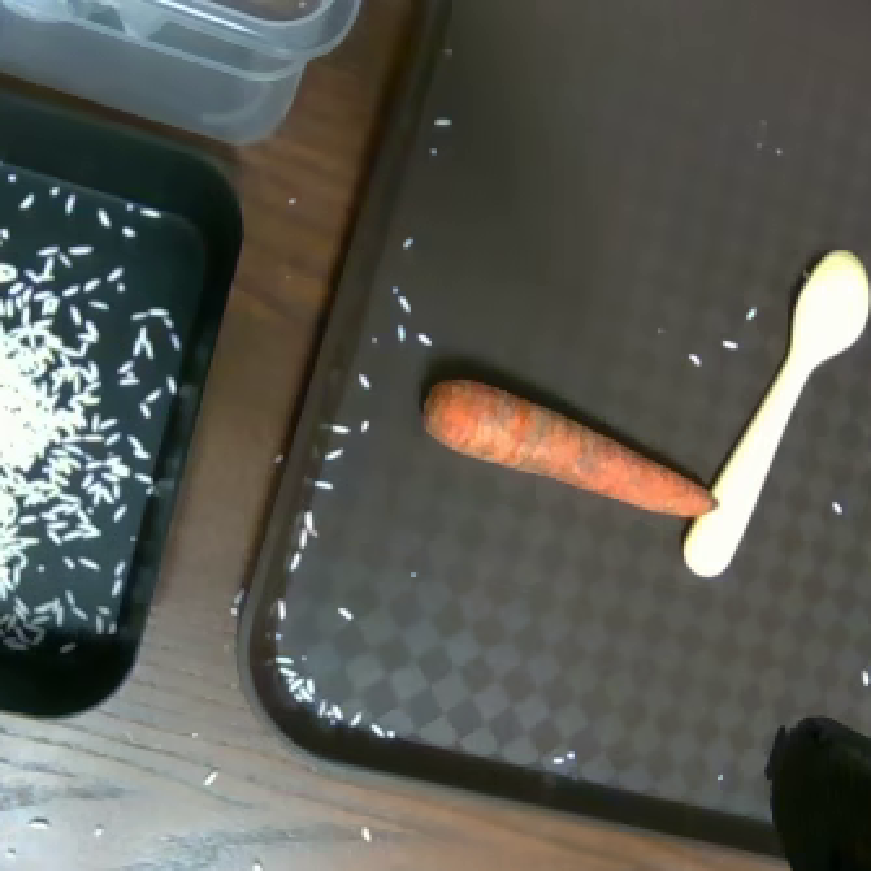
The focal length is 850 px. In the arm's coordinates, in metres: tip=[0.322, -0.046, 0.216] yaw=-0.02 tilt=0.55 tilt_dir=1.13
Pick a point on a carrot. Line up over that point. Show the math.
Carrot: pixel (487, 425)
Going straight down, the gripper lands at: (222, 583)
Error right in the image ≈ 0.093 m
Error up in the image ≈ 0.060 m
Image right, in the arm's axes = (cos(yaw), sin(yaw)) = (cos(-0.02), sin(-0.02)) = (1.000, -0.020)
Image up, in the arm's axes = (-sin(yaw), cos(yaw)) = (0.020, 1.000)
Move = error right × image right + error up × image up = 0.093 × (1.000, -0.020) + 0.060 × (0.020, 1.000) = (0.094, 0.058) m
Goal = tip + move = (0.322, -0.046) + (0.094, 0.058) = (0.416, 0.012) m
Distance to move = √(0.094² + 0.058²) = 0.110 m
Already lined up (within 0.02 m)? 0.110 ≥ 0.02, so no
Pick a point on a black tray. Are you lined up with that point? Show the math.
Black tray: pixel (643, 152)
Going straight down, the gripper lands at: (222, 583)
Error right in the image ≈ 0.170 m
Error up in the image ≈ 0.179 m
Image right, in the arm's axes = (cos(yaw), sin(yaw)) = (cos(-0.02), sin(-0.02)) = (1.000, -0.020)
Image up, in the arm's axes = (-sin(yaw), cos(yaw)) = (0.020, 1.000)
Move = error right × image right + error up × image up = 0.170 × (1.000, -0.020) + 0.179 × (0.020, 1.000) = (0.174, 0.176) m
Goal = tip + move = (0.322, -0.046) + (0.174, 0.176) = (0.496, 0.130) m
Distance to move = √(0.174² + 0.176²) = 0.247 m
Lined up (within 0.02 m)? 0.247 ≥ 0.02, so no
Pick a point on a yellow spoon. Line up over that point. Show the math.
Yellow spoon: pixel (833, 302)
Going straight down, the gripper lands at: (222, 583)
Error right in the image ≈ 0.263 m
Error up in the image ≈ 0.121 m
Image right, in the arm's axes = (cos(yaw), sin(yaw)) = (cos(-0.02), sin(-0.02)) = (1.000, -0.020)
Image up, in the arm's axes = (-sin(yaw), cos(yaw)) = (0.020, 1.000)
Move = error right × image right + error up × image up = 0.263 × (1.000, -0.020) + 0.121 × (0.020, 1.000) = (0.265, 0.116) m
Goal = tip + move = (0.322, -0.046) + (0.265, 0.116) = (0.587, 0.070) m
Distance to move = √(0.265² + 0.116²) = 0.289 m
Already lined up (within 0.02 m)? 0.289 ≥ 0.02, so no
